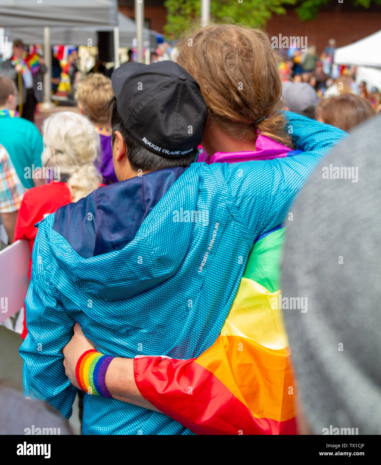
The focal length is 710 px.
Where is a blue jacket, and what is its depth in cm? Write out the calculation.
Position in the image: (152, 268)
Opposite edges: (24, 391), (315, 121)
Size in the image = √((315 - 24)² + (391 - 121)²) = 397 px
True size ≈ 69.0 cm
Depth = focal length · true size / size in the image = 710 · 69.0 / 397 = 123.4 cm
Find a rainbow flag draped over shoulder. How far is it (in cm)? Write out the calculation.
Position in the image: (236, 354)
Opposite edges: (213, 433), (290, 150)
Size in the image = √((290 - 213)² + (433 - 150)²) = 293 px
True size ≈ 50.3 cm
Depth = focal length · true size / size in the image = 710 · 50.3 / 293 = 121.9 cm
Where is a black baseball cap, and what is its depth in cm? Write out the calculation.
Position in the image: (160, 107)
Opposite edges: (124, 63), (195, 150)
Size in the image = √((195 - 124)² + (150 - 63)²) = 112 px
True size ≈ 20.0 cm
Depth = focal length · true size / size in the image = 710 · 20.0 / 112 = 126.8 cm
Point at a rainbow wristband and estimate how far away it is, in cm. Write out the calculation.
Position in the image: (93, 372)
Opposite edges: (90, 349), (96, 395)
Size in the image = √((96 - 90)² + (395 - 349)²) = 46 px
True size ≈ 8.4 cm
Depth = focal length · true size / size in the image = 710 · 8.4 / 46 = 129.7 cm
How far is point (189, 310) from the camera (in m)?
1.24
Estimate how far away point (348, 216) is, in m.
0.69
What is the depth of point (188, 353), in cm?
125.0
